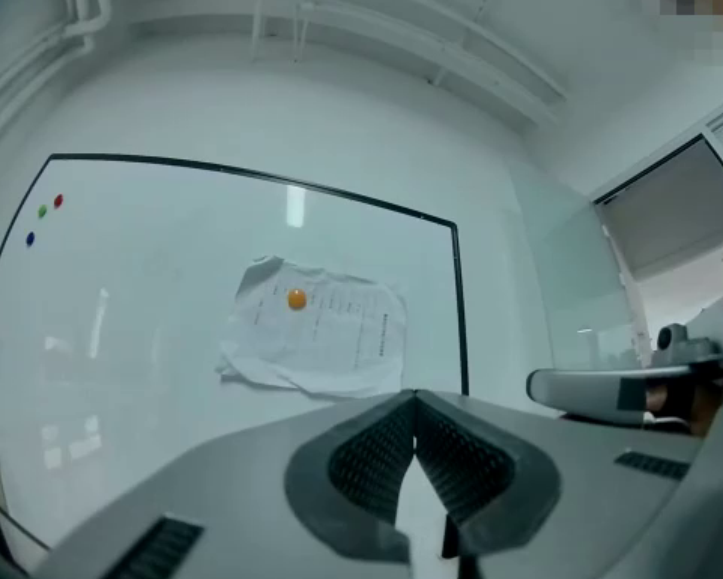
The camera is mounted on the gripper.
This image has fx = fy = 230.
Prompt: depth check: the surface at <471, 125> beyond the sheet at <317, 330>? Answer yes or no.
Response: Yes

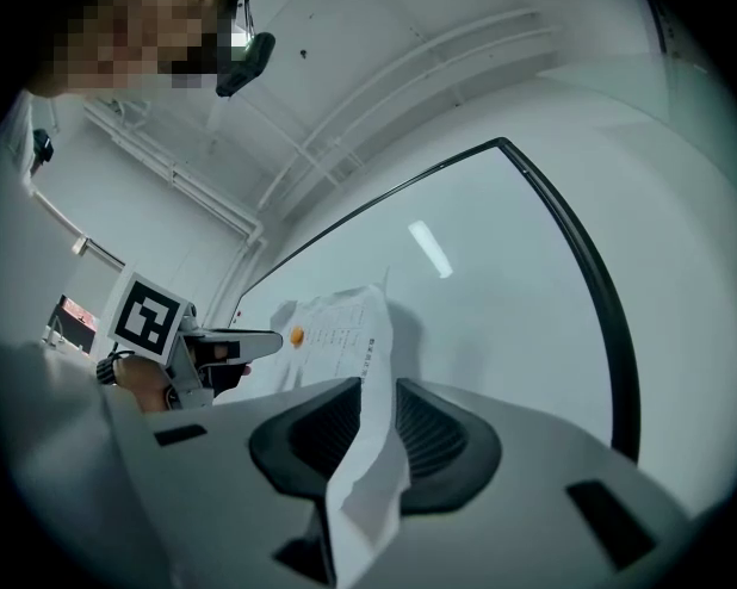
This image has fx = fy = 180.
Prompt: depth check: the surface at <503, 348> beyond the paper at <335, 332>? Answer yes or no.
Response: No

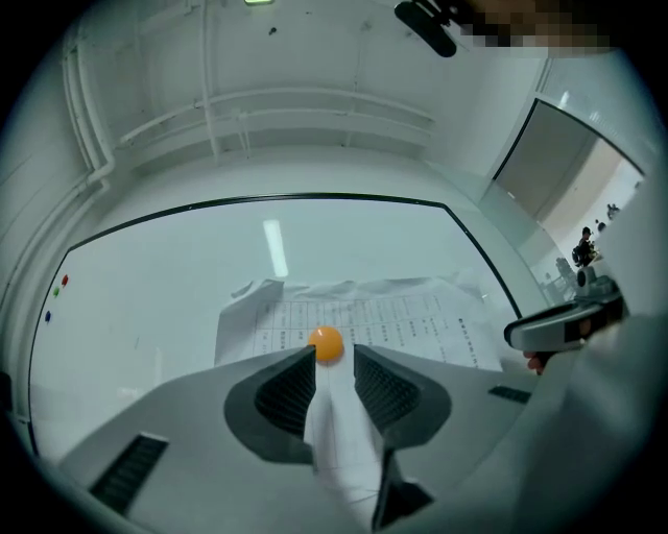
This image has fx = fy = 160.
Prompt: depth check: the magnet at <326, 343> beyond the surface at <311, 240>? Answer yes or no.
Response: No

